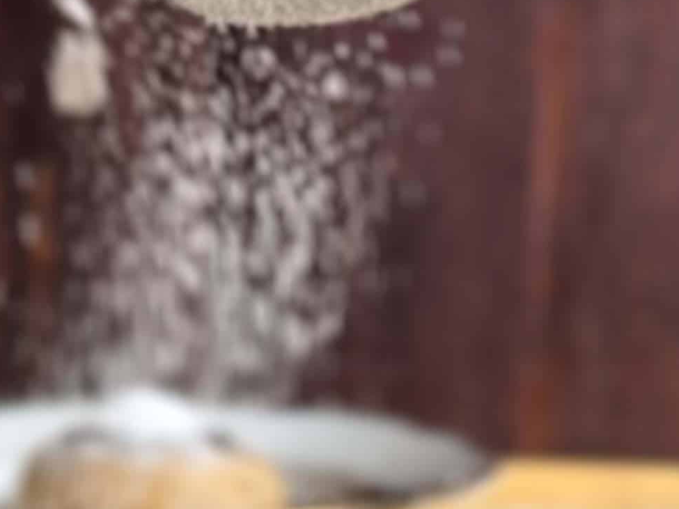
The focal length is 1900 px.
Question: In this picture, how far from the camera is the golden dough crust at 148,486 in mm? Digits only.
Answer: 754

